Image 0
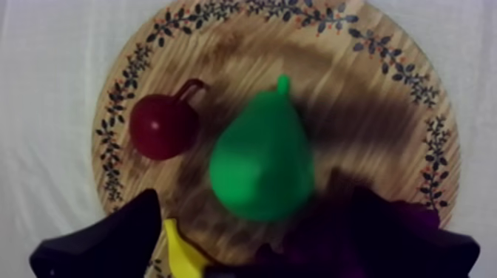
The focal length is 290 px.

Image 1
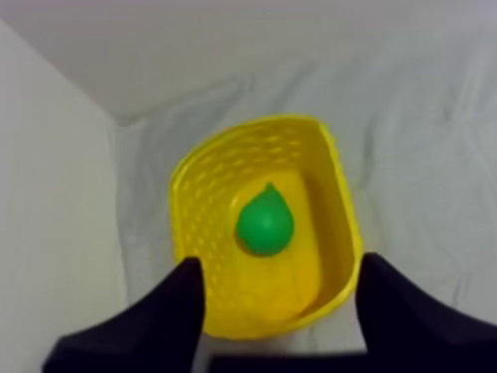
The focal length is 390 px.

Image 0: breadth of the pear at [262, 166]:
6.6 cm
